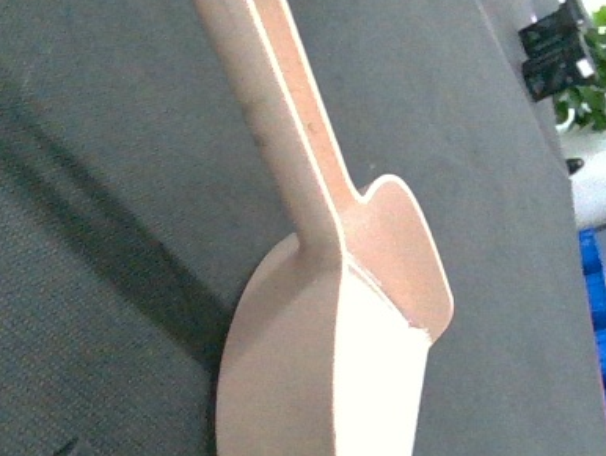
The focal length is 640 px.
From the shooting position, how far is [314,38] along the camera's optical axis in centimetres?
45.3

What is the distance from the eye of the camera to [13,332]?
7.29 inches

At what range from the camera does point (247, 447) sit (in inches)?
8.23

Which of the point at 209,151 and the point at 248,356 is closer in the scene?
the point at 248,356

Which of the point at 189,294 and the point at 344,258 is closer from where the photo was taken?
the point at 344,258

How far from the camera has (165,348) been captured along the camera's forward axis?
0.232 meters

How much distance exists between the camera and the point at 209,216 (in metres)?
0.282

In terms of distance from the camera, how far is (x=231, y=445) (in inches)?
8.42

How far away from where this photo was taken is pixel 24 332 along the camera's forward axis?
188 millimetres

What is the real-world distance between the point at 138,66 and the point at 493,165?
2.081 ft

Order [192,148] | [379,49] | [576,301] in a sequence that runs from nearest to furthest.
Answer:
[192,148] → [379,49] → [576,301]

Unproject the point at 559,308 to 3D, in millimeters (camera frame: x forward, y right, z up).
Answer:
(894, 369, -117)

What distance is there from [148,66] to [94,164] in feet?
0.215

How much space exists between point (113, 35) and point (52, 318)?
0.426ft

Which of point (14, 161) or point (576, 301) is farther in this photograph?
point (576, 301)

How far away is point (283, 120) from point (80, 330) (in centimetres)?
9.5

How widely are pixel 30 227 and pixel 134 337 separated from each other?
0.169 ft

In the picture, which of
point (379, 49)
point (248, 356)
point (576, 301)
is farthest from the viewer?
point (576, 301)

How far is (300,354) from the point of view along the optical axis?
20.6 centimetres

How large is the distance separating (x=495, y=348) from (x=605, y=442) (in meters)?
0.442

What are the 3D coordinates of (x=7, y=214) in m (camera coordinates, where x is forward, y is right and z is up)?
(0.198, -0.092, 0.004)

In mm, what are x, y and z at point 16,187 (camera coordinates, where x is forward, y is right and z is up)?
(204, -92, 13)

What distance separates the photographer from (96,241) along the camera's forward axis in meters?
0.223
